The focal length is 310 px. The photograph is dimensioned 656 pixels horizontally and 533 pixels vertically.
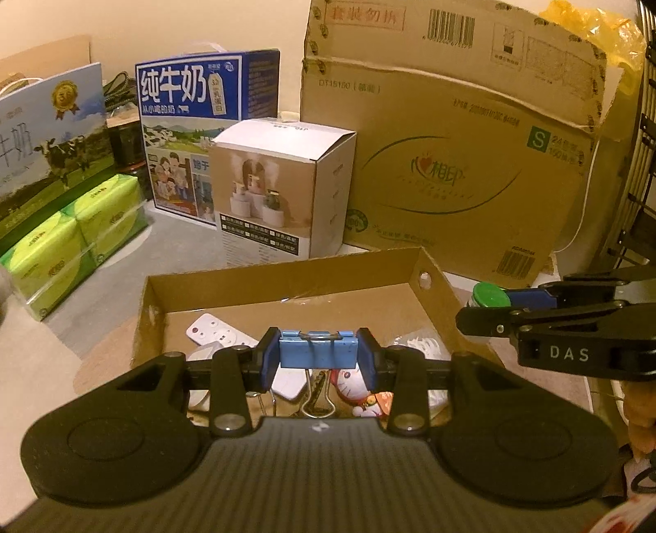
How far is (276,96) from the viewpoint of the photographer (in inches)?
16.00

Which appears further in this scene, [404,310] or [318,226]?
[404,310]

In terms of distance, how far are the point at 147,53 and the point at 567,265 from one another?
6.081 feet

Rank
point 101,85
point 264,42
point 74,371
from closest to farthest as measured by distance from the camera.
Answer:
point 74,371 < point 101,85 < point 264,42

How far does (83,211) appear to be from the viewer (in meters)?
0.342

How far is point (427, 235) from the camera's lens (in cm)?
42.6

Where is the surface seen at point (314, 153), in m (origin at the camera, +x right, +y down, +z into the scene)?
(-0.005, -0.104, 0.285)

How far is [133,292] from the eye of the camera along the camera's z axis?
36.3 cm

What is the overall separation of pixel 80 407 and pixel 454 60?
41.2 cm

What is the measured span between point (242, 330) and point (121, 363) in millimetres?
153

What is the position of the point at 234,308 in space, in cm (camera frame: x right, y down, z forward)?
(-10.4, 5.9, 35.9)

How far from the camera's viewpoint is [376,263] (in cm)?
37.7

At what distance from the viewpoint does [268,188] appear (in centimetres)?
30.9

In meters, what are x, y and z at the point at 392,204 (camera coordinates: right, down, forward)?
(0.101, -0.078, 0.417)

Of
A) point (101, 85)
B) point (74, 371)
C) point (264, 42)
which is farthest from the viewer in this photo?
point (264, 42)

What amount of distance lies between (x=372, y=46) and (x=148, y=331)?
40.9cm

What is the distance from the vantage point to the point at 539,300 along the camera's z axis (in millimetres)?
168

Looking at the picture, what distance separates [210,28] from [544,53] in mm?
1096

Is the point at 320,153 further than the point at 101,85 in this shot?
No

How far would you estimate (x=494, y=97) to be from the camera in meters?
0.280

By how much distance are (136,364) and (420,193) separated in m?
0.386

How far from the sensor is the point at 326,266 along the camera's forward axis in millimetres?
356

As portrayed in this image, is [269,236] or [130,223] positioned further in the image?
[130,223]
